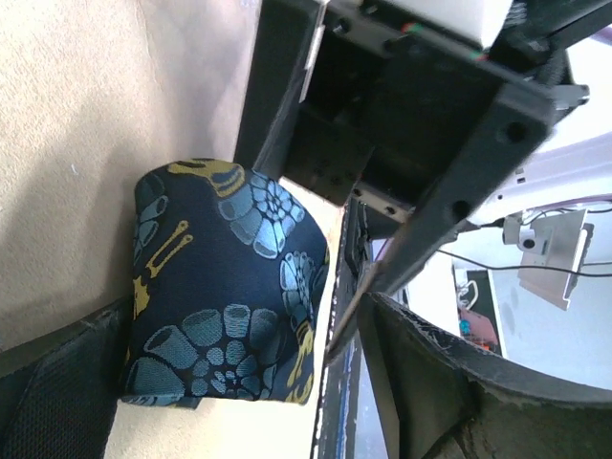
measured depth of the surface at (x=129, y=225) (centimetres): 15.9
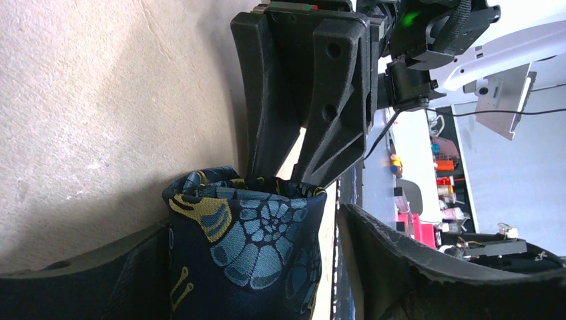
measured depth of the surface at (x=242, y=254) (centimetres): 10.0
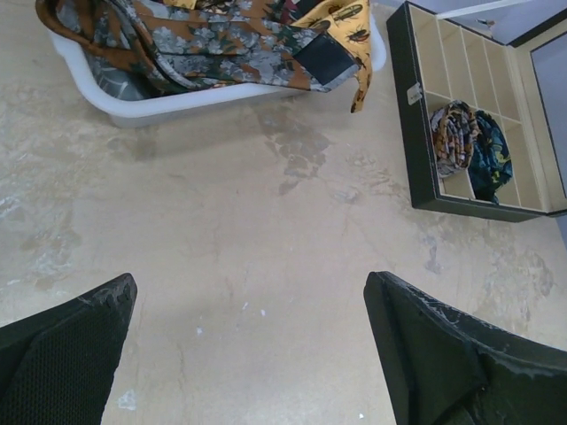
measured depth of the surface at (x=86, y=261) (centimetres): 34.4
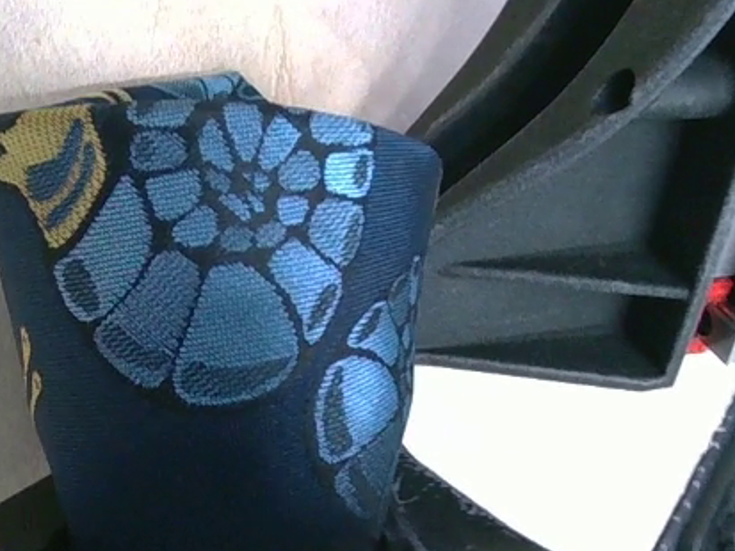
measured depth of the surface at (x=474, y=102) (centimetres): 16.3
